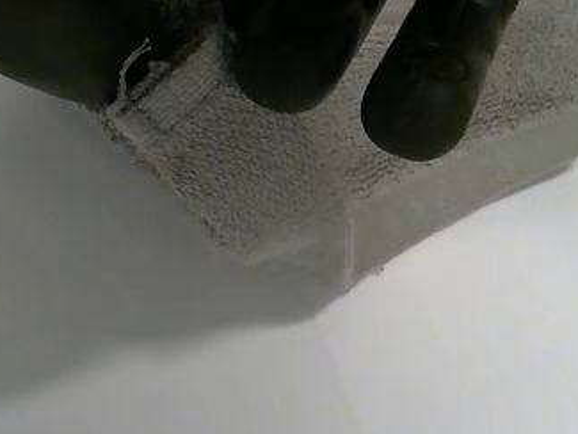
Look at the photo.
Relative to the camera, the surface at (491, 258) sits at a depth of 0.253m.
Depth-wise, of the surface at (450, 20) and the surface at (306, 260), the nearer is the surface at (450, 20).
The surface at (436, 225) sits 0.236m from the camera.
Along the optical axis, the surface at (404, 331) is offset behind the surface at (235, 408) by 0.050m.
The distance between the lens and the surface at (281, 413) is 0.165m.
The Euclidean distance from the surface at (281, 413) to the surface at (404, 331) measures 0.055m.
